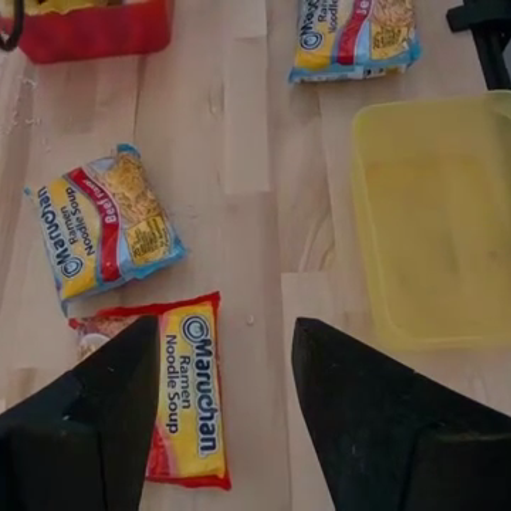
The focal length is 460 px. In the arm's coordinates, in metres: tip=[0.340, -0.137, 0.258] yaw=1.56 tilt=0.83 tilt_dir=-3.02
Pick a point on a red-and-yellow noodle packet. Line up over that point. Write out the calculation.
Red-and-yellow noodle packet: pixel (176, 383)
Spot straight below the gripper: (255, 445)
Gap right in the image ≈ -0.053 m
Gap up in the image ≈ 0.038 m
Image right, in the arm's axes = (cos(yaw), sin(yaw)) = (cos(1.56), sin(1.56)) = (0.011, 1.000)
Image up, in the arm's axes = (-sin(yaw), cos(yaw)) = (-1.000, 0.011)
Move = gap right * image right + gap up * image up = -0.053 * (0.011, 1.000) + 0.038 * (-1.000, 0.011) = (-0.039, -0.053) m
Goal = tip + move = (0.340, -0.137) + (-0.039, -0.053) = (0.301, -0.190) m
Length of the move = sqrt((-0.039)^2 + (-0.053)^2) = 0.066 m
Already lined up (within 0.02 m)? 0.066 >= 0.02, so no
